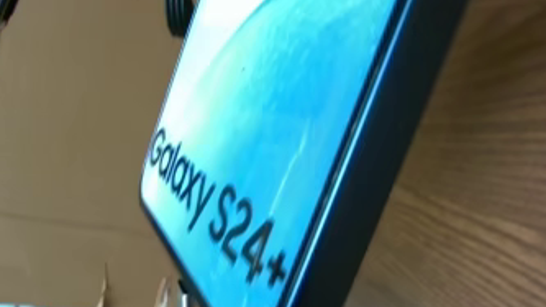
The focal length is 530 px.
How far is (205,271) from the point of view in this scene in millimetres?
78

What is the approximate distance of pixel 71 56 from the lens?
782 mm

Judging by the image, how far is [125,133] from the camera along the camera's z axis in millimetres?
839

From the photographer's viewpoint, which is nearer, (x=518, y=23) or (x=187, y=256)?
(x=187, y=256)

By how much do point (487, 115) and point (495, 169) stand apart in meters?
0.034

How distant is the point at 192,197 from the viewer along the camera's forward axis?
90 mm

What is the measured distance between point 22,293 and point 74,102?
32.4 cm

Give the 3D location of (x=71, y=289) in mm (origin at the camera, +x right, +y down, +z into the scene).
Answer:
(-338, 228, 849)

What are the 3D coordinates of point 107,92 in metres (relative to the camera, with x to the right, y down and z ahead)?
(-0.260, -0.095, 0.814)

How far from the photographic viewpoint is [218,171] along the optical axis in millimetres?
83

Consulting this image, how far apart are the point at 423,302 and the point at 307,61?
31.5 centimetres

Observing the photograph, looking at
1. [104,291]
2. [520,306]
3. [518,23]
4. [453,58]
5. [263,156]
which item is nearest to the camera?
[263,156]

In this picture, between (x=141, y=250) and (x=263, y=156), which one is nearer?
(x=263, y=156)

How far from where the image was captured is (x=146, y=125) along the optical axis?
849 mm

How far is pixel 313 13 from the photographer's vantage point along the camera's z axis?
72 mm

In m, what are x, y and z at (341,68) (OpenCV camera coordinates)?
(0.008, -0.010, 0.063)

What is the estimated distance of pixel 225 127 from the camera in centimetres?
8.7

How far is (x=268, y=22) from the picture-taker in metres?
0.084

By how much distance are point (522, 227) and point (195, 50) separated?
243mm

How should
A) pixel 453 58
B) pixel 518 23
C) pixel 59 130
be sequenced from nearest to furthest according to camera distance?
pixel 518 23
pixel 453 58
pixel 59 130

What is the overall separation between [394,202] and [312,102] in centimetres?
34.2

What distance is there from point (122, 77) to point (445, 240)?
2.002ft
